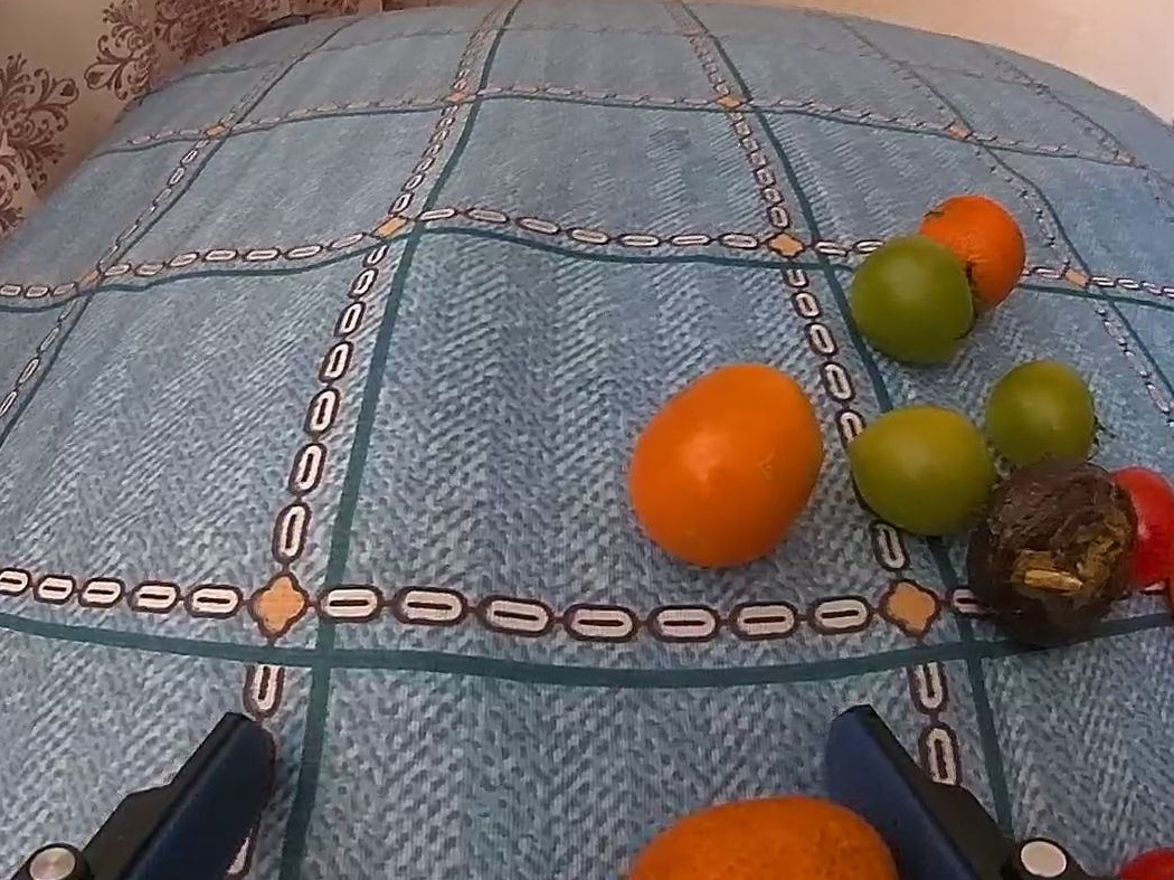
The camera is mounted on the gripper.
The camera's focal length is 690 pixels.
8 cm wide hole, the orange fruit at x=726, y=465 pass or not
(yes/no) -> yes
